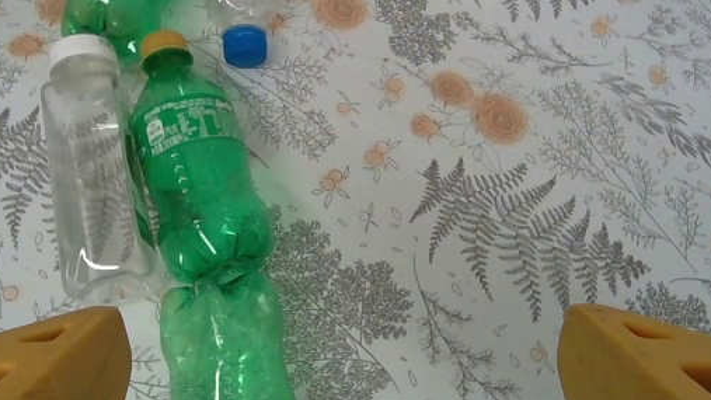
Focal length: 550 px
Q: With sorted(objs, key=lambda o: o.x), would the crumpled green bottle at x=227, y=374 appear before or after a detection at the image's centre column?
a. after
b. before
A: b. before
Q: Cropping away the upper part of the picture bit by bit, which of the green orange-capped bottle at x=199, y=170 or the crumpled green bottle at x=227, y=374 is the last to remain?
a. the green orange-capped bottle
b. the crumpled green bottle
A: b. the crumpled green bottle
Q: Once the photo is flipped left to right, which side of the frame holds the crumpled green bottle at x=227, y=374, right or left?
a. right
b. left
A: a. right
